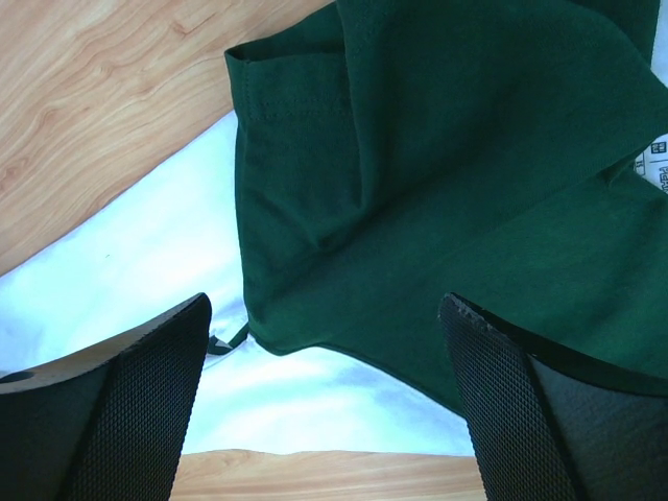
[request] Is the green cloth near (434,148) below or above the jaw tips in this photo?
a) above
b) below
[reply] a
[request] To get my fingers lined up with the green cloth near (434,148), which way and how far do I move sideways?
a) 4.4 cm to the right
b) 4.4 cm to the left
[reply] a
